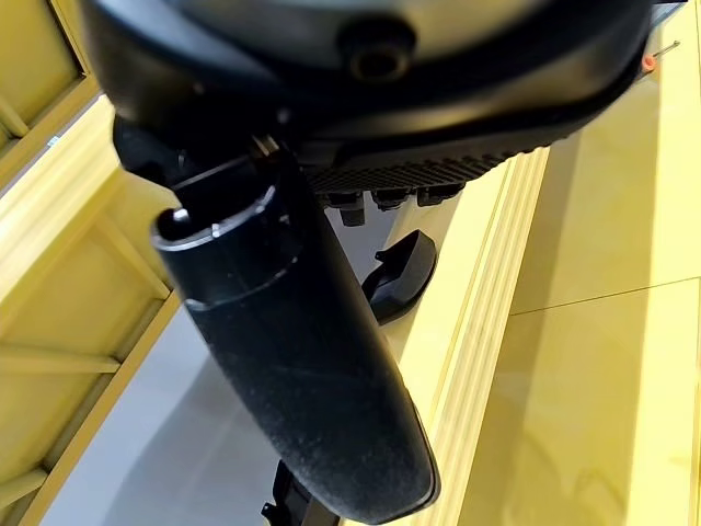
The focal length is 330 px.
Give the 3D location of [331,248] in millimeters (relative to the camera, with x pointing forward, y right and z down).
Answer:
(62, -3, -4)

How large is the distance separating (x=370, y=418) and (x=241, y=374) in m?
0.027

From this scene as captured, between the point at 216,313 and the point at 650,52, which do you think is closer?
the point at 216,313

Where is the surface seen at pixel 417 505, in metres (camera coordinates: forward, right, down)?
(0.084, 0.018, 0.059)

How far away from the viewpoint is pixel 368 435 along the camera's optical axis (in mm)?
68

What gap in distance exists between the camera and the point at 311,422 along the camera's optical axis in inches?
2.57

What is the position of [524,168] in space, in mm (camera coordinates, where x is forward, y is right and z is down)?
(436, 232, -136)

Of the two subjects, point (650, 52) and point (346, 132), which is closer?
point (346, 132)

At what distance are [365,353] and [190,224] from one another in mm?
41

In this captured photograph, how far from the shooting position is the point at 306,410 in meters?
0.064

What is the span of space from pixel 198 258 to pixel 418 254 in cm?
44.7

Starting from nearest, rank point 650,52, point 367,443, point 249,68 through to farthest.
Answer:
point 249,68, point 367,443, point 650,52

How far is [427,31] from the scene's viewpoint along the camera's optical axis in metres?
0.046

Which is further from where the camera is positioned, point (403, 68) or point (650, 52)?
point (650, 52)

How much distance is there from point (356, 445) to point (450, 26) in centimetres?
7.4

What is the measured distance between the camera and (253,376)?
0.201ft

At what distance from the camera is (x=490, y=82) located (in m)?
0.051

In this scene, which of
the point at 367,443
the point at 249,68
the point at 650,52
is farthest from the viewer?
the point at 650,52

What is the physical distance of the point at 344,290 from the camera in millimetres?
63

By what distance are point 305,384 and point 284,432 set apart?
1.3cm

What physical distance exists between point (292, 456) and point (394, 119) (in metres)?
0.069

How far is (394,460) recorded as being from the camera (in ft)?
0.242

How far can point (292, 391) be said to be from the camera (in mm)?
62
